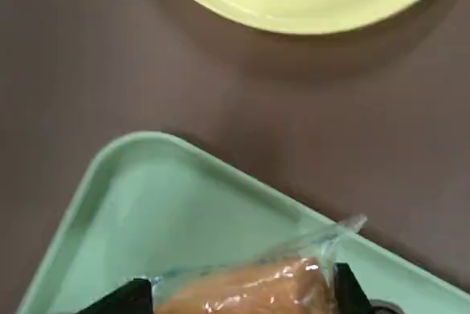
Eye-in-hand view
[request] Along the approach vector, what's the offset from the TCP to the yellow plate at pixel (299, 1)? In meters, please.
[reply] That'd be 0.016 m.
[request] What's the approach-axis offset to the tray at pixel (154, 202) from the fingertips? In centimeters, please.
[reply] About 1.3 cm, forward only.
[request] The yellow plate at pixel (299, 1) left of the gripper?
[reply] nope
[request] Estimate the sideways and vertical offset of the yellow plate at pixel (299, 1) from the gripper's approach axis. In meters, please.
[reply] The alignment correction needed for the yellow plate at pixel (299, 1) in the gripper's frame is 0.028 m to the right and 0.132 m up.
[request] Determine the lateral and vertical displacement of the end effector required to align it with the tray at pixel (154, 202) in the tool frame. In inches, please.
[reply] The alignment correction needed for the tray at pixel (154, 202) in the gripper's own frame is 1.9 in to the left and 1.2 in up.
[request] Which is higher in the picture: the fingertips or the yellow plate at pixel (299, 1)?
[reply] The yellow plate at pixel (299, 1) is higher in the picture.
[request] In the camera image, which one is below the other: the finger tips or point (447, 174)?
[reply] The finger tips appear below point (447, 174) in the camera image.
